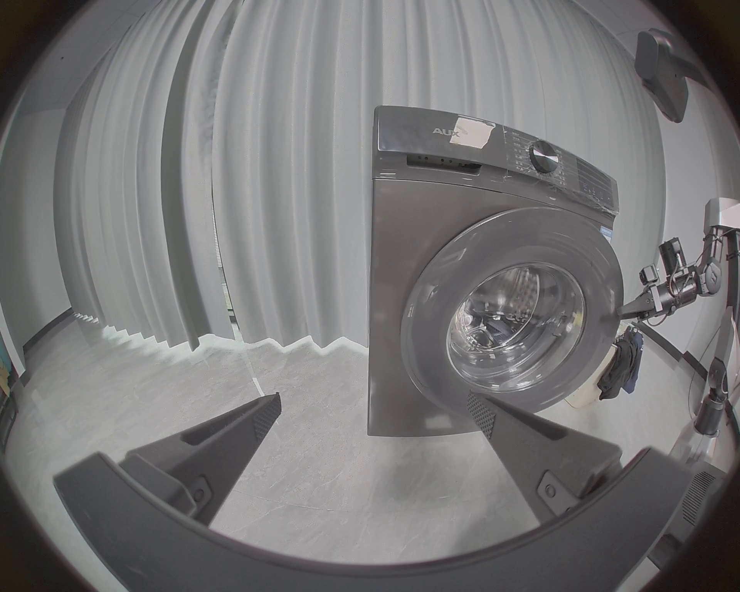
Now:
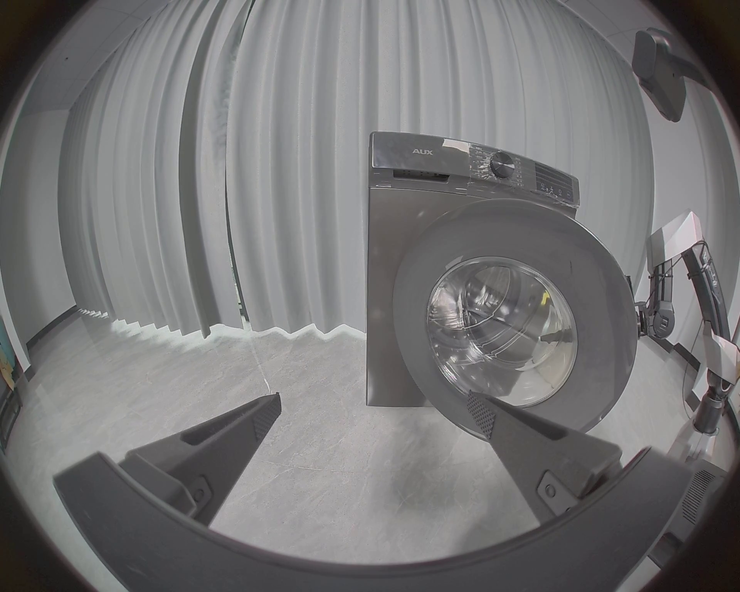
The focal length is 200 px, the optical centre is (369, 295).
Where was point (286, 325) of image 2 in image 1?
[279, 337]
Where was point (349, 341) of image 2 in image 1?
[348, 356]
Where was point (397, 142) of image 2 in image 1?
[411, 119]
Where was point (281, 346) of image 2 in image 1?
[275, 361]
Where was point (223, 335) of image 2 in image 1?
[213, 346]
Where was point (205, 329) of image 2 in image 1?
[193, 341]
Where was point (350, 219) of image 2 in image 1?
[350, 220]
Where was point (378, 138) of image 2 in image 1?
[386, 114]
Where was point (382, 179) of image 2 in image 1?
[389, 167]
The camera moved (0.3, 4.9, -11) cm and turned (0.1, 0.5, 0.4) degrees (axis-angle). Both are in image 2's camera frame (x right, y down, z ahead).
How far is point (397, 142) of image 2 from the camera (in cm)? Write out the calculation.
Match in image 1: (411, 119)
Lens distortion: too large to triangulate
Depth by eye ≈ 34.8 cm
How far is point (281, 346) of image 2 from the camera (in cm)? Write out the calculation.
Match in image 1: (275, 361)
Lens distortion: too large to triangulate
Depth by eye ≈ 99.9 cm
